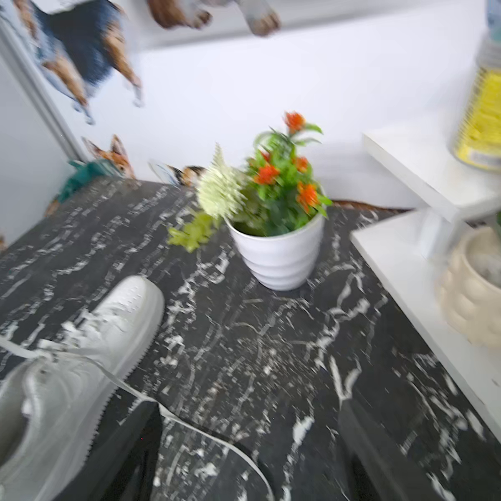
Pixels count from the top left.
Which side edge, right or left, could the sneaker reach with the shorter sideways trip?
Left
For a grab at the centre of this view, which way would the grab be too far relative to the sneaker, right or left?
Right
